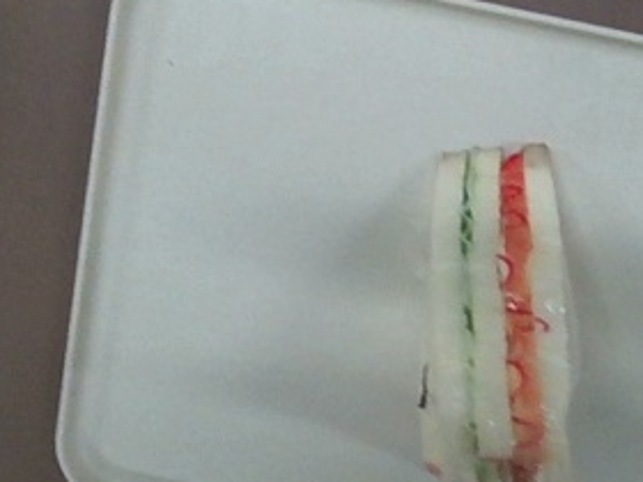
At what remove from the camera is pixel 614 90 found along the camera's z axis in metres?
0.37

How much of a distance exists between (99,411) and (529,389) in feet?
0.72

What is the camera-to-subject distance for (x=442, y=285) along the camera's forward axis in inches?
13.41

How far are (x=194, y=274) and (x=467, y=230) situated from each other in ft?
0.43

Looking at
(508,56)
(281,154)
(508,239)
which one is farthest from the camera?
(281,154)

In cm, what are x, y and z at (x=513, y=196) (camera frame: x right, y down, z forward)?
(7.8, -1.8, 35.9)

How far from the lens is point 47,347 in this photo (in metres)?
0.43

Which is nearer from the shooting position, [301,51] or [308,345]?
[301,51]

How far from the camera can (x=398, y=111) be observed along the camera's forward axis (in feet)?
1.26

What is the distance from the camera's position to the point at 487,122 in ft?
1.24

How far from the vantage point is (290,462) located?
0.43 metres

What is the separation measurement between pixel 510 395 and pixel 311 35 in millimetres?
174

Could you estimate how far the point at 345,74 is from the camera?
383mm

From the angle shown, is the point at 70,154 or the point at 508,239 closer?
the point at 508,239

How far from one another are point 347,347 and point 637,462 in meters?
0.14

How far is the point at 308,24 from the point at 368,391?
0.17m

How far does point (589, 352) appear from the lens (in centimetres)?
39.2

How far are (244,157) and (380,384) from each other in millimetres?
121

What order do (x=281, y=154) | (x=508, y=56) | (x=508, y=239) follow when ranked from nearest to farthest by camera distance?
(x=508, y=239) → (x=508, y=56) → (x=281, y=154)

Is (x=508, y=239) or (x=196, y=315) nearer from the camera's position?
(x=508, y=239)

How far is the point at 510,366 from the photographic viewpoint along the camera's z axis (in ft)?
1.03

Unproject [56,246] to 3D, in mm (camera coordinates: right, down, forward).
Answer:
(-122, 3, 421)

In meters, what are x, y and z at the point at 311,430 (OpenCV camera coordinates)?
(-0.004, 0.089, 0.421)
